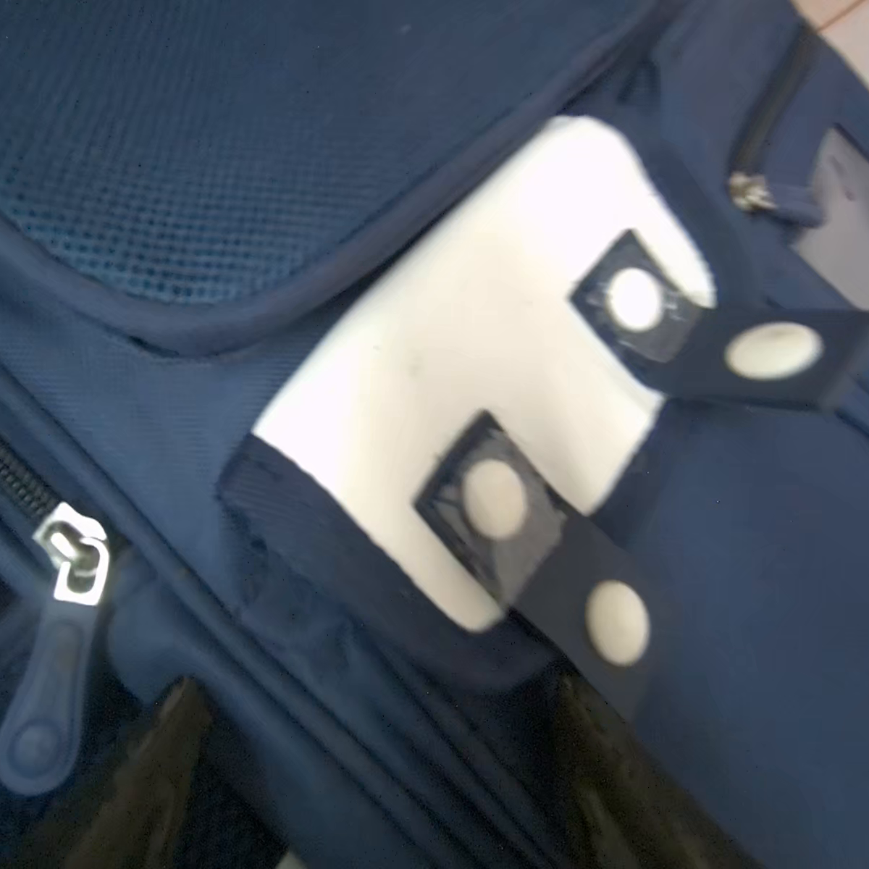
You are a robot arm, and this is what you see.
Please tell me how far I should go up or down in the end effector's frame to center on the zip @ (x=754, y=194). (in centimeters) Use a full sentence. Answer: In the end effector frame, the vertical misalignment between the approach axis and the zip @ (x=754, y=194) is 8.1 centimetres up.
What side-to-side motion aligns the claw with the zip @ (x=754, y=194) in centimeters? Use a full sentence. Answer: Seen from the wrist camera, the zip @ (x=754, y=194) is offset from the fingertips by 10.6 centimetres to the right.
